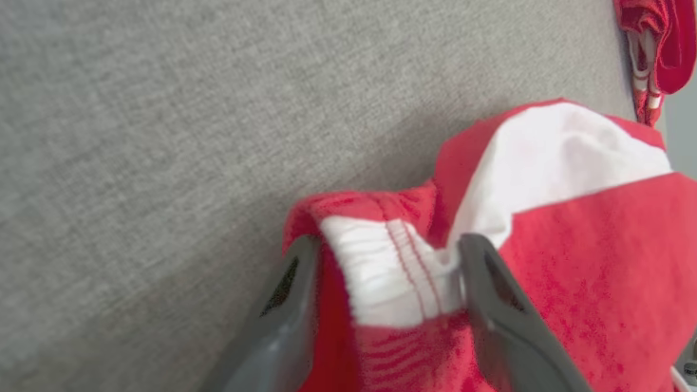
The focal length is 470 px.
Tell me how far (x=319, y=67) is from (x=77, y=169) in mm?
75

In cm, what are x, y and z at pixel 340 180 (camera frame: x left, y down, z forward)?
(0.2, -0.5, 14.8)

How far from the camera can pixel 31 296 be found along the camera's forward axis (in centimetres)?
9.1

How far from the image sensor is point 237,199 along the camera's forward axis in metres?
0.12

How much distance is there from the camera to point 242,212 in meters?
0.12

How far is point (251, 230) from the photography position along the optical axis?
125 millimetres

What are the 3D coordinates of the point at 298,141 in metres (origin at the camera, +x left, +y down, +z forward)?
(0.014, -0.016, 0.139)

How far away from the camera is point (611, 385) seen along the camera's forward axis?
0.13 m

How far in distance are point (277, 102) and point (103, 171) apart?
0.05m

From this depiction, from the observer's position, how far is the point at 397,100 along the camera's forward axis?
0.17 meters

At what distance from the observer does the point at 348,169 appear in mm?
152

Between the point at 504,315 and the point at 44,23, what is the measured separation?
0.10m

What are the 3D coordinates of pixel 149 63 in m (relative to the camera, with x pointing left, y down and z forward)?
(0.045, -0.030, 0.113)

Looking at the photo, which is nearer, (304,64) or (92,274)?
(92,274)

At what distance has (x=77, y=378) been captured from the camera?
0.09 m

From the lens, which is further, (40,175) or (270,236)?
(270,236)

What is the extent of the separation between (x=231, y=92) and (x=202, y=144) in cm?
1.7

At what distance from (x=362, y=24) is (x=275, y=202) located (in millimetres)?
71

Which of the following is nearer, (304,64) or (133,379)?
(133,379)

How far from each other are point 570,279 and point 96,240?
125 millimetres

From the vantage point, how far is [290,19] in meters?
0.14
